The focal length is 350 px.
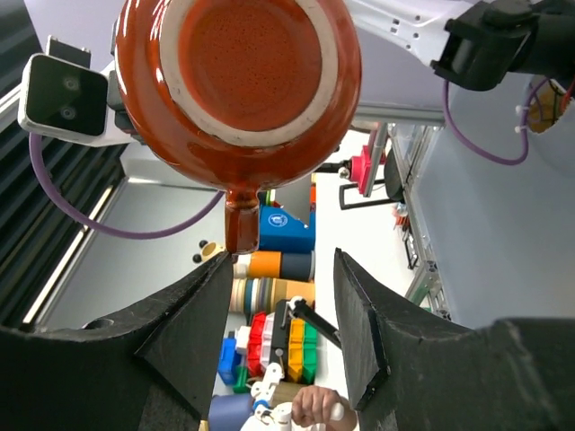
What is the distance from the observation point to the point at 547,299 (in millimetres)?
418

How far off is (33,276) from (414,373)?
3.324m

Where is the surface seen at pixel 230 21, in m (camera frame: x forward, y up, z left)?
(0.098, 0.053, 0.018)

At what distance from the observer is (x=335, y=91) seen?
0.107 meters

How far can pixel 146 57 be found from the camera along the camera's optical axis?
10.0 centimetres

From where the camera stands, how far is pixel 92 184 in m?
3.322

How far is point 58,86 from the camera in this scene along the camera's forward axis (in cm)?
20.4

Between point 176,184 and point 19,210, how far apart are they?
5.027 feet

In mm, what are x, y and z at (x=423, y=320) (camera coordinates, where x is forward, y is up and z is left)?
(75, -23, -28)

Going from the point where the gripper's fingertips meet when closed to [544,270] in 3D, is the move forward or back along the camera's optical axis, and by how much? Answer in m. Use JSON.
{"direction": "forward", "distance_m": 0.278}

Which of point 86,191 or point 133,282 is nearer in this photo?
point 133,282

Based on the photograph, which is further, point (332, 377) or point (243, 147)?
point (332, 377)

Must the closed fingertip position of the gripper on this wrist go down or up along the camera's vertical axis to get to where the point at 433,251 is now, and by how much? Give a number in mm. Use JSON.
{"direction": "down", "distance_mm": 66}

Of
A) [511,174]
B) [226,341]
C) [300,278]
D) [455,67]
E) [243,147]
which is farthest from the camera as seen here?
[300,278]

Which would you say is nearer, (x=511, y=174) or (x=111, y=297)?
(x=511, y=174)

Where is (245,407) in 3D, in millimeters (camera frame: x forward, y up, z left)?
(1914, -1058, 268)

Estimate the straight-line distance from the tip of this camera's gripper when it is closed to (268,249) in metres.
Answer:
2.963

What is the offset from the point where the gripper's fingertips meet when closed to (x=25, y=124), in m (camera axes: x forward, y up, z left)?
(0.046, 0.068, 0.145)

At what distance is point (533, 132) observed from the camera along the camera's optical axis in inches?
18.50

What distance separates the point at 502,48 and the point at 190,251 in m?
3.093

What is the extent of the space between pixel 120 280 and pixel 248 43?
3294 millimetres

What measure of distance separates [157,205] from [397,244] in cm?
238.5

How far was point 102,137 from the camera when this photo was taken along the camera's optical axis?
21.8 cm

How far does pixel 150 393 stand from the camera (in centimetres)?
6.7

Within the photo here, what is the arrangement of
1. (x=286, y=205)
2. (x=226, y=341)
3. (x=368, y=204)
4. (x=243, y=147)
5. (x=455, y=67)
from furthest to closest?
(x=226, y=341) → (x=368, y=204) → (x=286, y=205) → (x=455, y=67) → (x=243, y=147)

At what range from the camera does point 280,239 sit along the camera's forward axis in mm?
2989

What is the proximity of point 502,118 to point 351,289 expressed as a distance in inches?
22.45
